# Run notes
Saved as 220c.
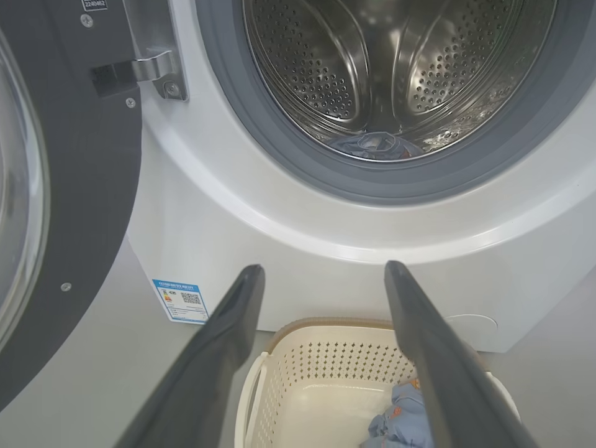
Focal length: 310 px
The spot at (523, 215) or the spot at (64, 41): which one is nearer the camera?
The spot at (64, 41)
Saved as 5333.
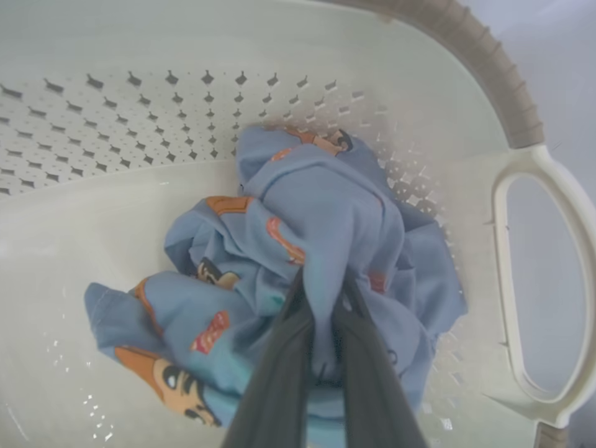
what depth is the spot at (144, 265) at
Approximately 21.2 centimetres
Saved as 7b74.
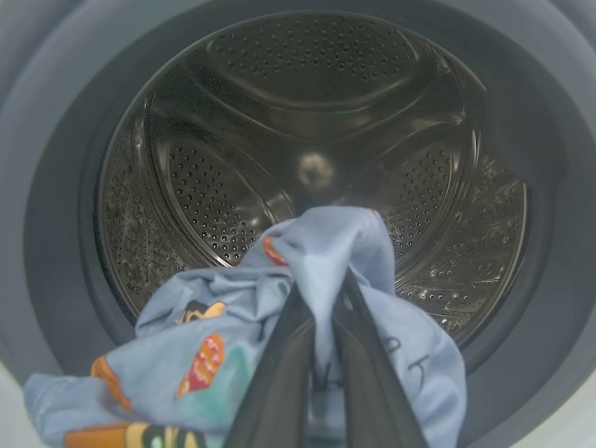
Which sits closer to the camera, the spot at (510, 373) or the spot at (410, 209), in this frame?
The spot at (510, 373)
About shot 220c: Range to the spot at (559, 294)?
Approximately 36.1 centimetres
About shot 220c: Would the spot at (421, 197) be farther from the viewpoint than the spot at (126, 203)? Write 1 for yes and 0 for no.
1
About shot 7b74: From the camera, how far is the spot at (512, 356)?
Approximately 19.0 centimetres
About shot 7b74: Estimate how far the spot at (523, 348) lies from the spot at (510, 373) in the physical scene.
Approximately 1.9 centimetres
